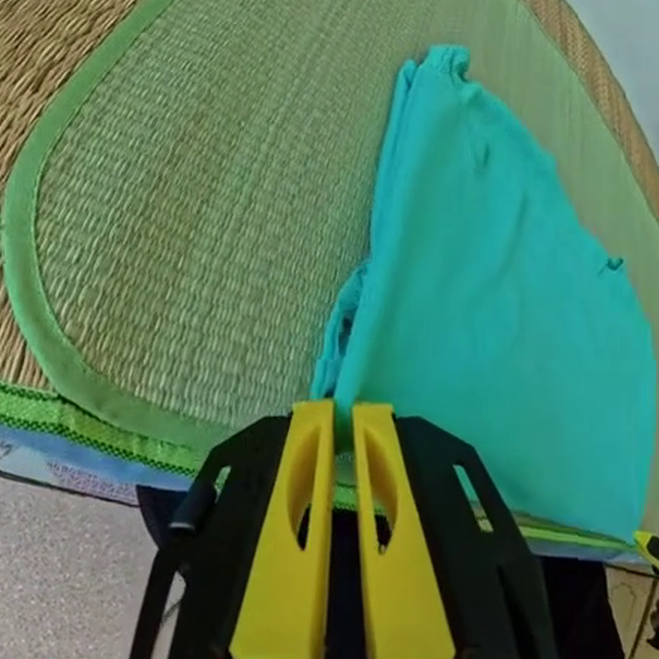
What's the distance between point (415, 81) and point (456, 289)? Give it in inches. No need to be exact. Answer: about 11 in
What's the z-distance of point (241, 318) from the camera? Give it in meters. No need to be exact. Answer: about 0.32 m
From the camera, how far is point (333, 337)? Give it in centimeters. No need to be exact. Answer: about 36 cm
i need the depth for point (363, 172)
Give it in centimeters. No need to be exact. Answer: about 43 cm
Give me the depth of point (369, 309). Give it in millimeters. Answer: about 354 mm
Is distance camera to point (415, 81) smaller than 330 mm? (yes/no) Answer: no
